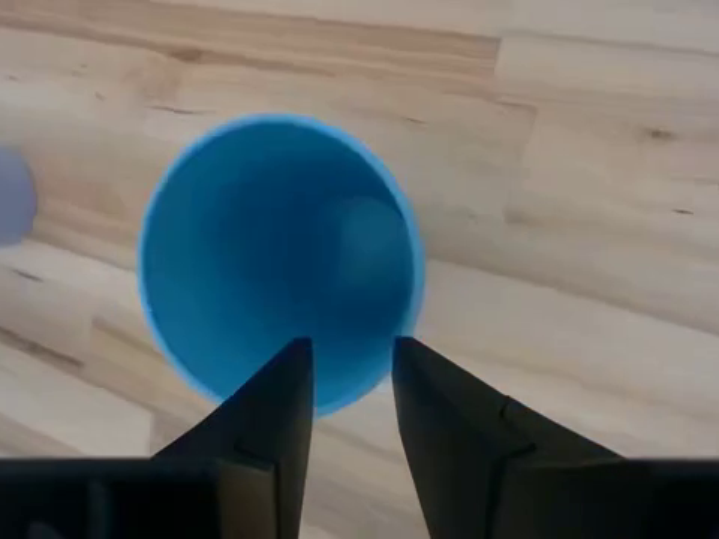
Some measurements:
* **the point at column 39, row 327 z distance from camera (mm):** 271
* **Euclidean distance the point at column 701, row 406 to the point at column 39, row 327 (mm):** 329
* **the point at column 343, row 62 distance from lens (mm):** 219
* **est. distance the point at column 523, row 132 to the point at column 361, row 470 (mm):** 167
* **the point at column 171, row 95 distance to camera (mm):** 240
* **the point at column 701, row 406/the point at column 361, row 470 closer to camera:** point at column 701, row 406
